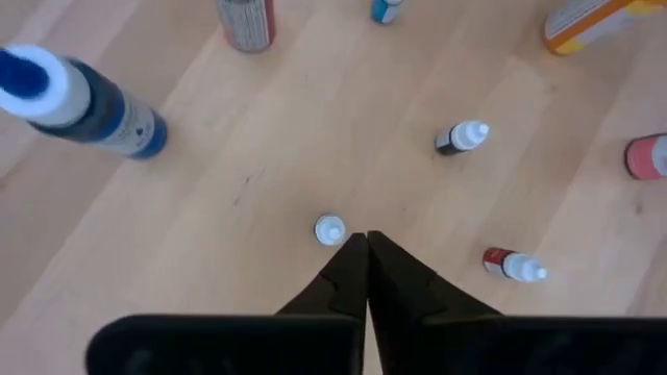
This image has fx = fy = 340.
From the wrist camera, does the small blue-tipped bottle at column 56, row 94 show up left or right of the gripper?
left
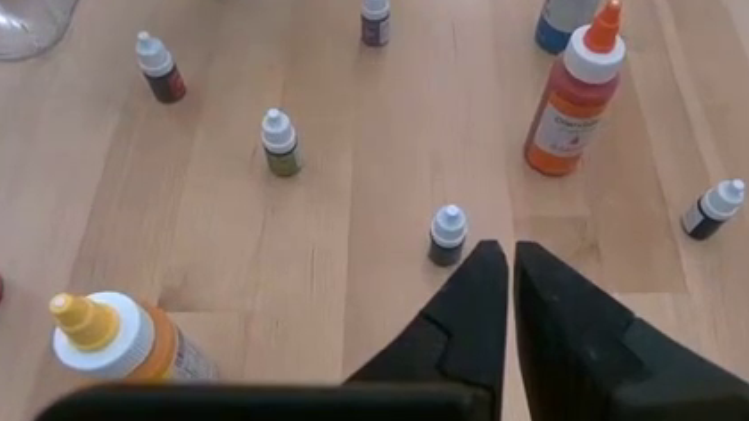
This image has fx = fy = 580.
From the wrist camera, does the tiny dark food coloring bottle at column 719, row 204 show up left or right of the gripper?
right
